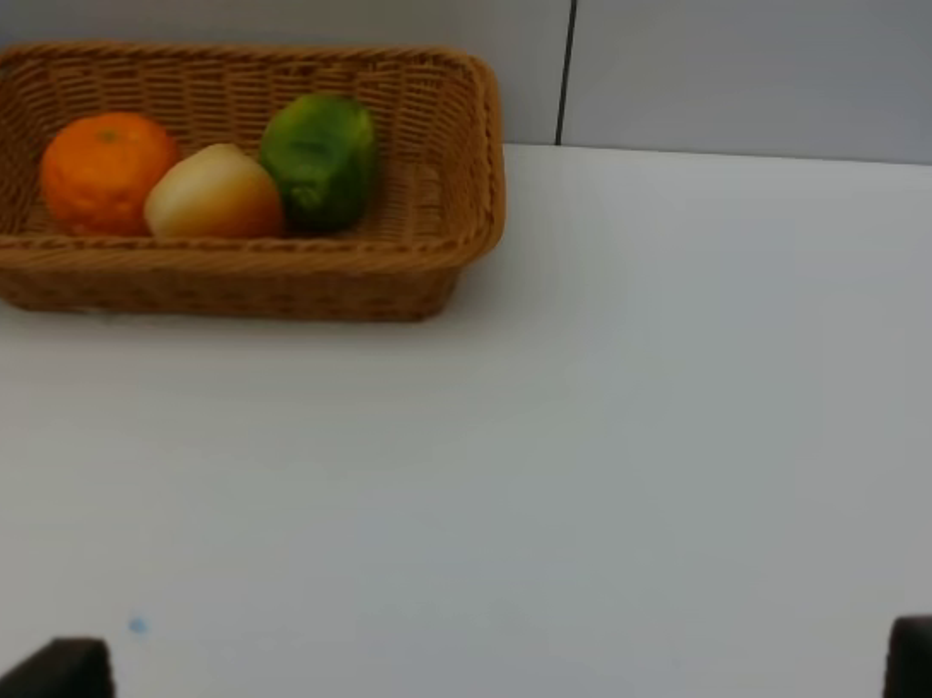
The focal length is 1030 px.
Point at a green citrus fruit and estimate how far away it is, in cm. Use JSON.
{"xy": [322, 158], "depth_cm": 56.1}
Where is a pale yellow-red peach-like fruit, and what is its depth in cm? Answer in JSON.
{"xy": [214, 192], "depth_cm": 52.0}
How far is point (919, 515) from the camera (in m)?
0.479
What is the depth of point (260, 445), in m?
0.497
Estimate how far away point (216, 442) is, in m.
0.498
